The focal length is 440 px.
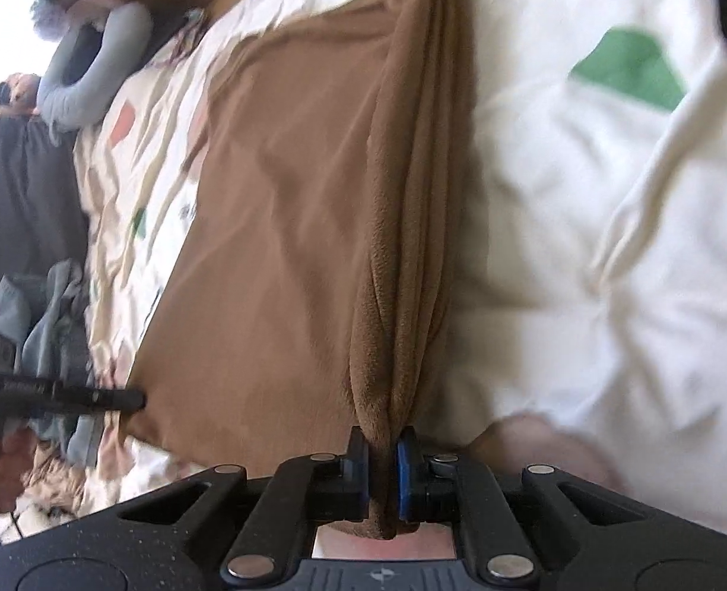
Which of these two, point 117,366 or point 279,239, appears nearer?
point 279,239

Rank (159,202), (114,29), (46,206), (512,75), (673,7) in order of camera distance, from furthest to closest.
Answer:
(46,206), (114,29), (159,202), (512,75), (673,7)

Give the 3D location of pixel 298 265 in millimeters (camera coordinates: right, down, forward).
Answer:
(-28, -13, 188)

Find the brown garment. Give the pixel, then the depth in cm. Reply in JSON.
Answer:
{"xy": [295, 216], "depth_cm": 20.3}

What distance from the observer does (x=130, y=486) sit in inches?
17.71

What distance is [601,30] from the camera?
152 mm

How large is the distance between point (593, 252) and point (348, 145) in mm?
110

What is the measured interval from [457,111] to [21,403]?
1.018ft

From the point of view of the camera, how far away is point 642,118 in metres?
0.14

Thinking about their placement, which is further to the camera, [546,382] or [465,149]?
[465,149]

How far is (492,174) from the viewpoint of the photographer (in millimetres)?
182

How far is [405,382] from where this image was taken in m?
0.13

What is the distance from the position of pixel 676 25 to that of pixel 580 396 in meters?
0.16

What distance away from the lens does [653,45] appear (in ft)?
0.44

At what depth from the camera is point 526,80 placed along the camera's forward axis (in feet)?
0.58

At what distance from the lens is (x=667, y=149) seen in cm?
12.5

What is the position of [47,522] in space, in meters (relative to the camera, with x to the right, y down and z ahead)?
(-0.576, 0.386, 0.563)

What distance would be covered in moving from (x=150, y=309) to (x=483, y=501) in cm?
46.2
